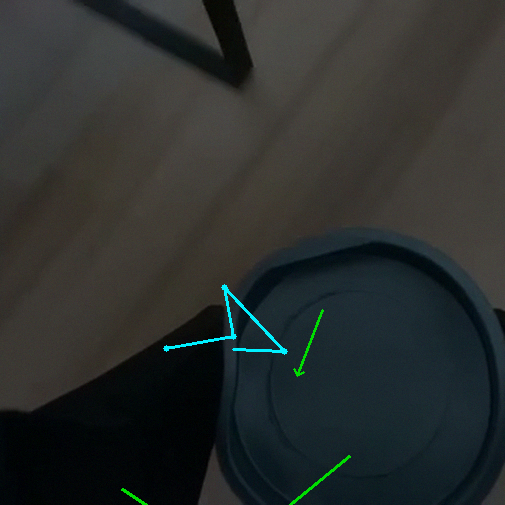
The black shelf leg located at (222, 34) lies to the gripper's left.
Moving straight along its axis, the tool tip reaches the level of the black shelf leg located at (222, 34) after 7.4 cm.
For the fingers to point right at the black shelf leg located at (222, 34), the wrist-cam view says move up.
